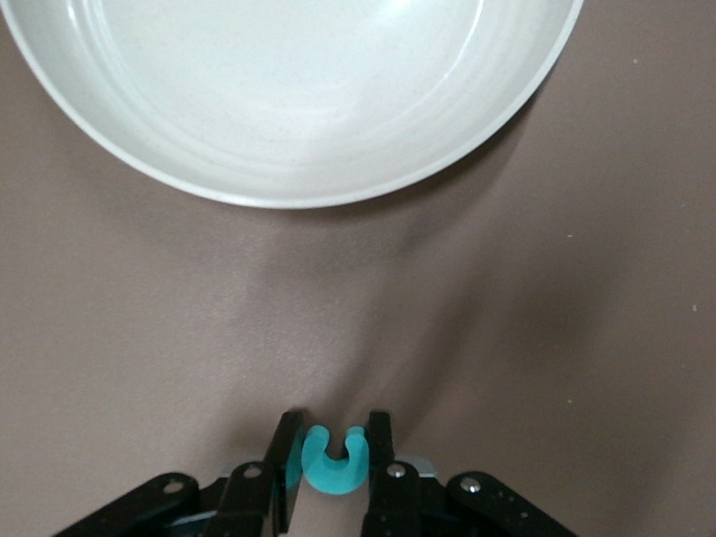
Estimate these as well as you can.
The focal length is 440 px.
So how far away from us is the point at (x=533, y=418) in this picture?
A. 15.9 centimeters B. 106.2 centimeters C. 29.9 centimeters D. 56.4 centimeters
A
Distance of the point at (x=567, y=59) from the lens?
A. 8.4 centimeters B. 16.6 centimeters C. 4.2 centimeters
B
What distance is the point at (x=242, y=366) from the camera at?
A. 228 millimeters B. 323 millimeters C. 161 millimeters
C
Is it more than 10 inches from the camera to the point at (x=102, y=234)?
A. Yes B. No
B
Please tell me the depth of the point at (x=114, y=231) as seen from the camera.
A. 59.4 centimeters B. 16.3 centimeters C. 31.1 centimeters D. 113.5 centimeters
B
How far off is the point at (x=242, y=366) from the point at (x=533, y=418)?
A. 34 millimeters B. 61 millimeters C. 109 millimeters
C
